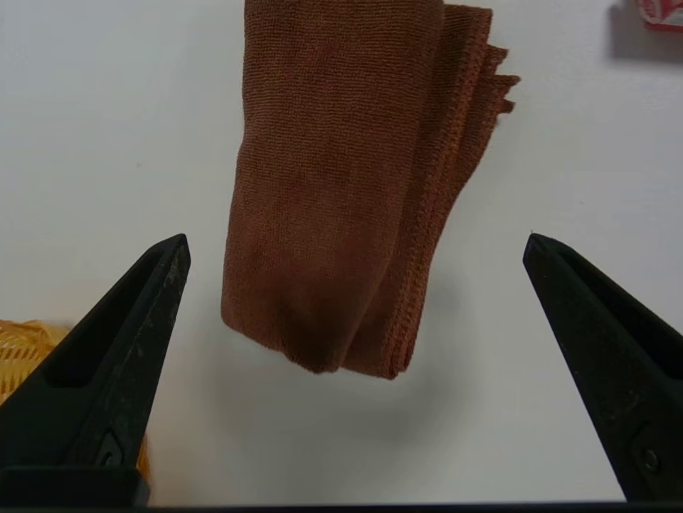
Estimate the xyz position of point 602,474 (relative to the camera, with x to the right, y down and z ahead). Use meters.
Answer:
(0.120, 0.100, 0.213)

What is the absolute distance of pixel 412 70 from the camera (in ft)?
0.518

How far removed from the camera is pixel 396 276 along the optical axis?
0.180 metres

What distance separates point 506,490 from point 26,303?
1.017ft

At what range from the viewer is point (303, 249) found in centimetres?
17.9

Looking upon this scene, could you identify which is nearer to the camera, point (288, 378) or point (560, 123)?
point (560, 123)

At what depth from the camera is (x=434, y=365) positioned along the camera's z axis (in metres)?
0.225

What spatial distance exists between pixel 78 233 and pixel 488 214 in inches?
9.22

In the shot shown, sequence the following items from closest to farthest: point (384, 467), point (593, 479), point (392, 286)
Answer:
point (392, 286) → point (593, 479) → point (384, 467)

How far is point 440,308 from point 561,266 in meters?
0.112

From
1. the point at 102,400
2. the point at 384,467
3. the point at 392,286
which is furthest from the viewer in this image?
the point at 384,467

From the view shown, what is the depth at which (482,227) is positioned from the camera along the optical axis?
0.207 meters

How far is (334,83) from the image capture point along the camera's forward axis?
6.42 inches

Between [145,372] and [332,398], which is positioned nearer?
[145,372]

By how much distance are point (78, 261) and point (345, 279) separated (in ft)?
0.624

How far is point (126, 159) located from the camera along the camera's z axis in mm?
253

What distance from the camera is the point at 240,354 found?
0.255 meters

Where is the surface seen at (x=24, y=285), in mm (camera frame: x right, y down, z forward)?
(-209, 19, 291)

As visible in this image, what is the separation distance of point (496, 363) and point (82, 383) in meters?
0.185

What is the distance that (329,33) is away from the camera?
0.159 metres

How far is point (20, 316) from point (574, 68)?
35.0cm

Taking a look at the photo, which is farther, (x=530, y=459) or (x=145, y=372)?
(x=530, y=459)

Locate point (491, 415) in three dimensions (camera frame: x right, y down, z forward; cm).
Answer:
(7.2, 7.6, 22.2)
